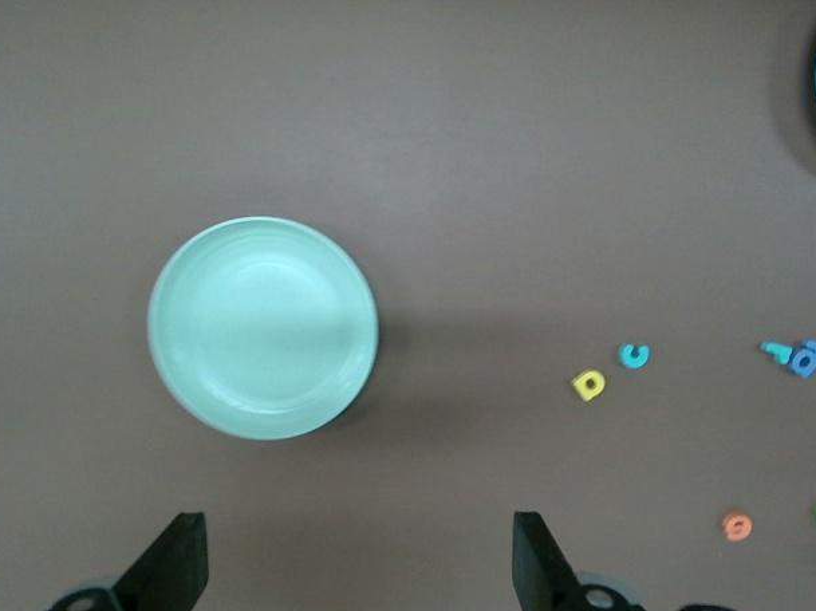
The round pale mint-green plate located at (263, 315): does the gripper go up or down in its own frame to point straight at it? up
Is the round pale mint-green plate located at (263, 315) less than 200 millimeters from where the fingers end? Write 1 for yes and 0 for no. 0
